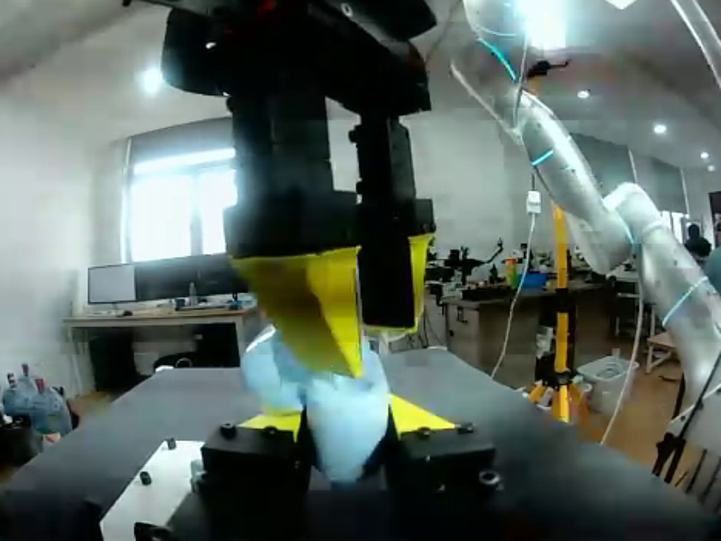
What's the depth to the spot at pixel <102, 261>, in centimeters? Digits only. 240.7
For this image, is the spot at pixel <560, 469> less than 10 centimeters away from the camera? Nope.
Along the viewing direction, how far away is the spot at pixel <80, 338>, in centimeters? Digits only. 197.2
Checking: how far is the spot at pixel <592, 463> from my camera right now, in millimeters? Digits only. 216
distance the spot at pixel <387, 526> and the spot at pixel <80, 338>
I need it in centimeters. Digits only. 302.5
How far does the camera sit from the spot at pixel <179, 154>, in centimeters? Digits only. 262.8
